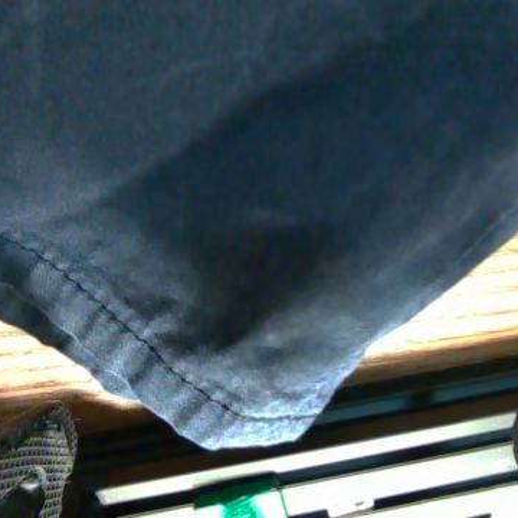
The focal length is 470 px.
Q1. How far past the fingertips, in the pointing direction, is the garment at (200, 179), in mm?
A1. 19 millimetres.

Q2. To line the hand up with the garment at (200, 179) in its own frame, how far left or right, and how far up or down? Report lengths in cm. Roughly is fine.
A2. Left: 2 centimetres, then up: 5 centimetres.

